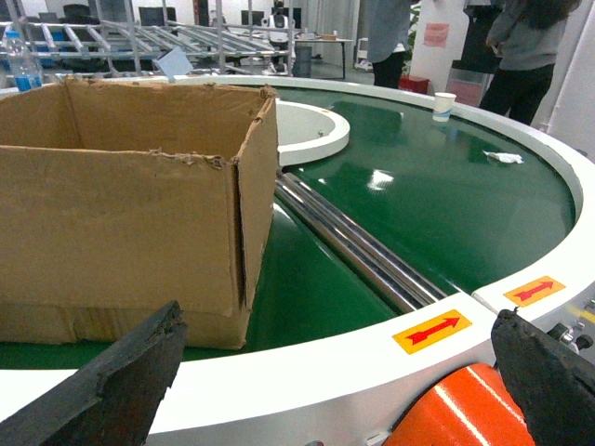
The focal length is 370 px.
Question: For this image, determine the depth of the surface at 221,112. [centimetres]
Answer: 55.1 cm

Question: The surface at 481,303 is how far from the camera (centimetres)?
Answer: 37.8 cm

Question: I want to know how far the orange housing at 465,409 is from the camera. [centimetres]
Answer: 28.6 cm

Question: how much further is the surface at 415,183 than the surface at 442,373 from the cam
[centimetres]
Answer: 48.8 cm

